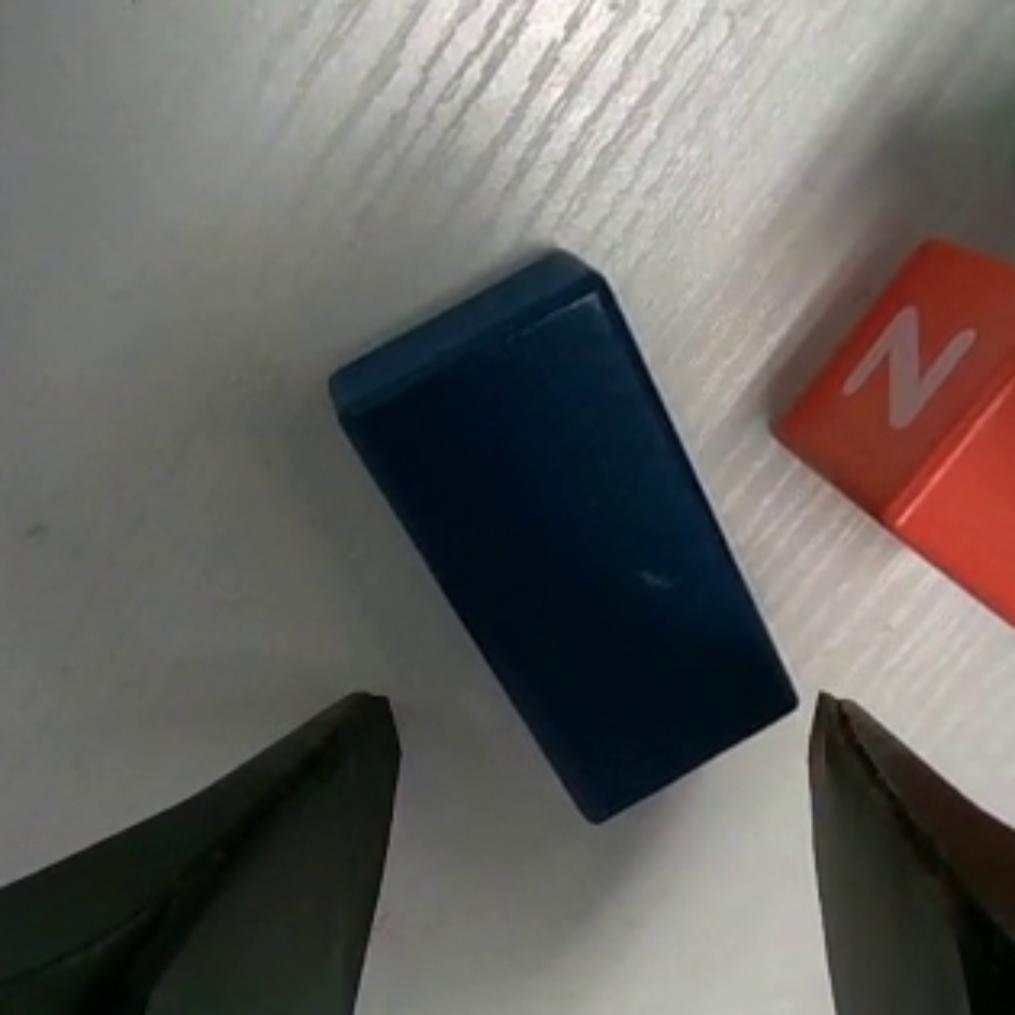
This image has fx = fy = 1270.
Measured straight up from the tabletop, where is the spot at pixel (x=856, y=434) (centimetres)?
1.6 centimetres
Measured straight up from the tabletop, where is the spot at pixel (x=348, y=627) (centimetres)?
0.0 centimetres
